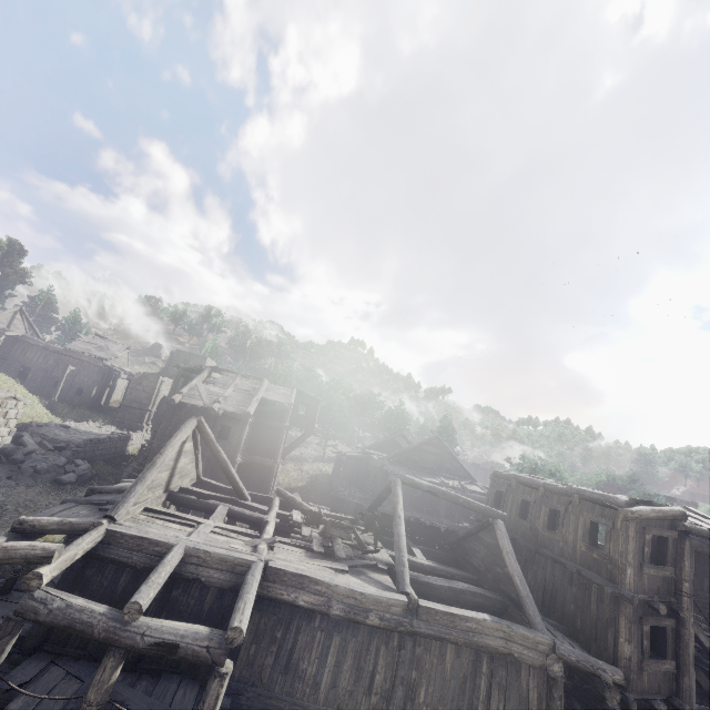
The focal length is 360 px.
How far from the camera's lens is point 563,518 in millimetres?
15305

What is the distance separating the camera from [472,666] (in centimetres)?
1042

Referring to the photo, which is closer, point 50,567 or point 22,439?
point 50,567

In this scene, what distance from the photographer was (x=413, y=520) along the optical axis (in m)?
17.5

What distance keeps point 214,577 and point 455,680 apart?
24.8ft

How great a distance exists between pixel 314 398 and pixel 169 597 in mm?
20234

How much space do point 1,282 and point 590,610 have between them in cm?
7457

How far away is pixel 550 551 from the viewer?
609 inches

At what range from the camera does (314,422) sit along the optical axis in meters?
29.3

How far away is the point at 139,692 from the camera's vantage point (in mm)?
8570

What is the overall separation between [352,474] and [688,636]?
93.2 feet

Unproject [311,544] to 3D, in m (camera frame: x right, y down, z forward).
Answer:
(-1.60, 6.93, 13.00)

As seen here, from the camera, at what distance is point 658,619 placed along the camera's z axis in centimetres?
1194

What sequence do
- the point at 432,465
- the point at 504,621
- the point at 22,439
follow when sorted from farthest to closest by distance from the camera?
the point at 432,465 → the point at 22,439 → the point at 504,621

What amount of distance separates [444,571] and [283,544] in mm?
7146

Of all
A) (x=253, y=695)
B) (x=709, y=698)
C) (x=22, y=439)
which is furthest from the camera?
(x=22, y=439)

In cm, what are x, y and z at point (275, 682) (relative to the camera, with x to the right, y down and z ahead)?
(-215, 890, 964)

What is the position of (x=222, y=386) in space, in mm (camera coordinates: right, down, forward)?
(-9884, 2357, 26469)

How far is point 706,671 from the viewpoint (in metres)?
13.3

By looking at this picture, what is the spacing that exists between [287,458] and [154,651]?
1428 inches

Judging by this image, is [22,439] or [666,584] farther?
[22,439]

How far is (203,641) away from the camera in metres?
7.77

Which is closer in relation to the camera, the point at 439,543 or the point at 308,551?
the point at 308,551
